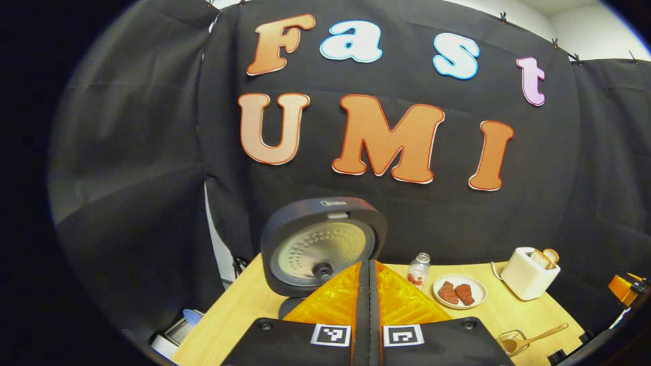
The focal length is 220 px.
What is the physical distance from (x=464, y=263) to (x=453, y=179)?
43.3cm

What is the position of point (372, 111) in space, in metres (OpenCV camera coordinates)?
(0.149, -0.269, 0.661)

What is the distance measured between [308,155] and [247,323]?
64.9 centimetres

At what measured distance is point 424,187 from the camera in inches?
27.08

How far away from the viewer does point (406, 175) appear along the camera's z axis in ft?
2.257

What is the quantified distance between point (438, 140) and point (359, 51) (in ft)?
1.525

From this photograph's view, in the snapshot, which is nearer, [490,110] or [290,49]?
[490,110]

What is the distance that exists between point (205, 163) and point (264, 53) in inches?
23.66

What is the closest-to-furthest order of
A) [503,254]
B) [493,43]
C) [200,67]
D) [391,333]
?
[391,333]
[493,43]
[503,254]
[200,67]

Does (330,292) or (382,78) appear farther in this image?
(382,78)

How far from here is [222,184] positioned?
92.7cm

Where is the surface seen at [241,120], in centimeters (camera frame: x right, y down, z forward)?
(-36.0, -28.5, 80.9)

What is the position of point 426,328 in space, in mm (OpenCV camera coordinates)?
(35, 66, 59)

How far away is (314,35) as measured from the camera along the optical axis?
2.136 ft

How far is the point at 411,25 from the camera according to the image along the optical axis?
1.856ft

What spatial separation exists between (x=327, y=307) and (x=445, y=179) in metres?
0.720

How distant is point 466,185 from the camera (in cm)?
65.7

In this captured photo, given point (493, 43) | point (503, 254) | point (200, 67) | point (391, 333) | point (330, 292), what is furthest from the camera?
point (200, 67)

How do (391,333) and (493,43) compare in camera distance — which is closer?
(391,333)

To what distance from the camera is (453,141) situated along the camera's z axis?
0.633m

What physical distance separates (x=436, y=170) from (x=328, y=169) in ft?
1.236

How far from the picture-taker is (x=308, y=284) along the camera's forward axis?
359mm

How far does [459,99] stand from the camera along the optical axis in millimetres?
595
